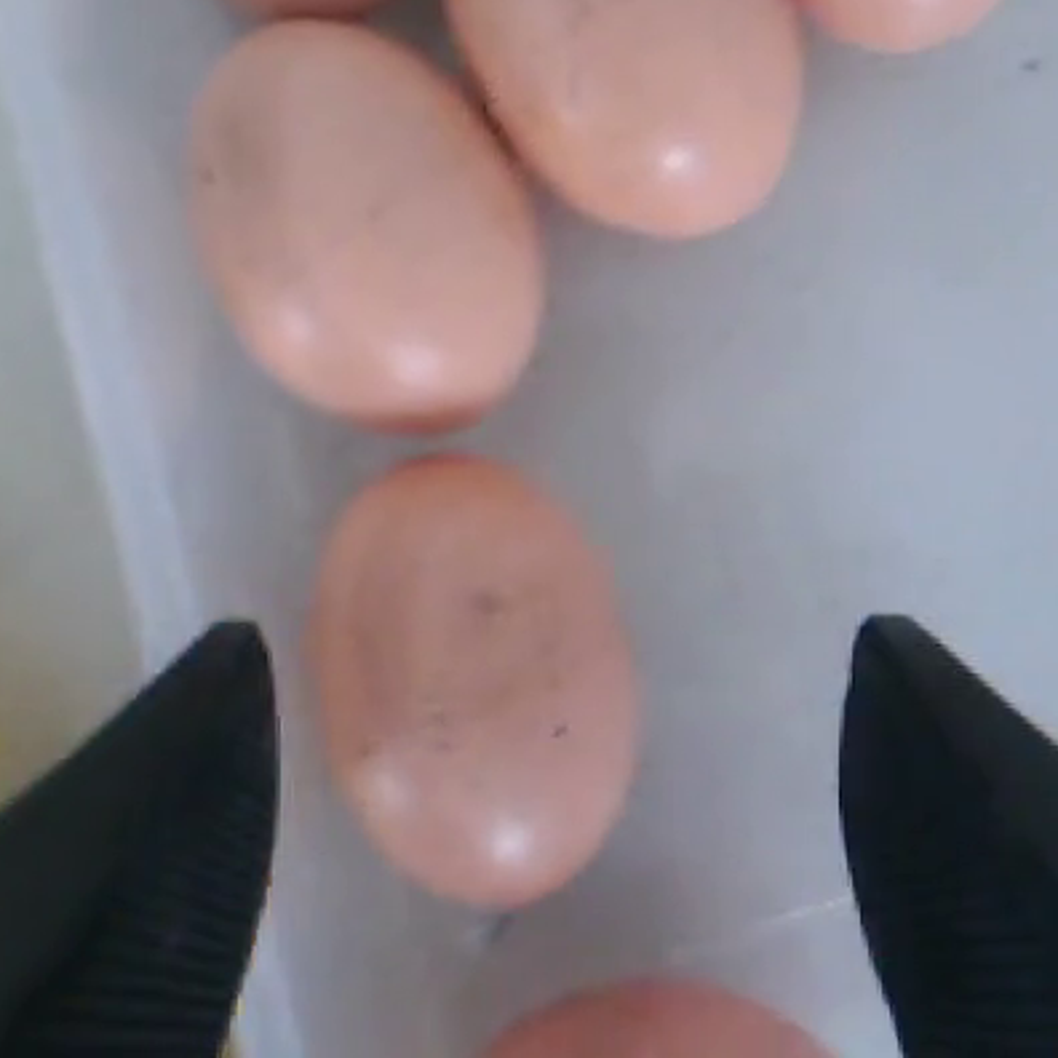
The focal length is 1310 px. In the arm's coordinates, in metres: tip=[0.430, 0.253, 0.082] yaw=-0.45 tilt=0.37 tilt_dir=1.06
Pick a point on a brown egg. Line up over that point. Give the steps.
Brown egg: at (468, 637)
Going straight down, the gripper lands at: (547, 623)
Error right in the image ≈ -0.010 m
Error up in the image ≈ -0.002 m
Image right, in the arm's axes = (cos(yaw), sin(yaw)) = (cos(-0.45), sin(-0.45)) = (0.900, -0.435)
Image up, in the arm's axes = (-sin(yaw), cos(yaw)) = (0.435, 0.900)
Move = error right × image right + error up × image up = -0.010 × (0.900, -0.435) + (-0.002) × (0.435, 0.900) = (-0.010, 0.003) m
Target = tip + move = (0.430, 0.253) + (-0.010, 0.003) = (0.420, 0.256) m
Length of the move = √((-0.010)² + 0.003²) = 0.010 m
Already lined up (within 0.02 m)? 0.010 < 0.02, so yes
